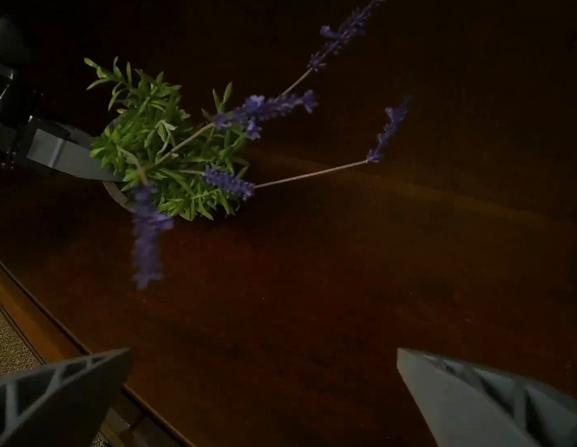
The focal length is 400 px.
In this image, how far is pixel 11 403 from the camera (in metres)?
0.063

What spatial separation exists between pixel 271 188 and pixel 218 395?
0.743 feet

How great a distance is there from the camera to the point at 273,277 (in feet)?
0.932

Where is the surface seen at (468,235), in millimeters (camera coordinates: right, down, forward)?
(136, 8, 297)

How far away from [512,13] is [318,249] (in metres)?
0.211

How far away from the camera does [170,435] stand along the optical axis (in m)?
0.198

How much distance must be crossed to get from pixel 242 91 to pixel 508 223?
0.294 metres

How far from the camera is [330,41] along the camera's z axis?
34.3 centimetres

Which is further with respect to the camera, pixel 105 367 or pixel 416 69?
pixel 416 69

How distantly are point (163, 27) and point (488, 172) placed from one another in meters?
0.390

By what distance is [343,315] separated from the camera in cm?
24.8

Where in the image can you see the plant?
(167, 152)

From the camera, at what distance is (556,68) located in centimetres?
25.1

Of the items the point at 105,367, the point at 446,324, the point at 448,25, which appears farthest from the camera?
the point at 448,25

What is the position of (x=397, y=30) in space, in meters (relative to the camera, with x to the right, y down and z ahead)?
(0.085, -0.150, 0.305)

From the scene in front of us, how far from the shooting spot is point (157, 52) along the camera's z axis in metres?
0.486

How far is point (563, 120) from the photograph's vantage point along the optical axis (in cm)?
26.4

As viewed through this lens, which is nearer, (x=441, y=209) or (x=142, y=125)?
(x=142, y=125)
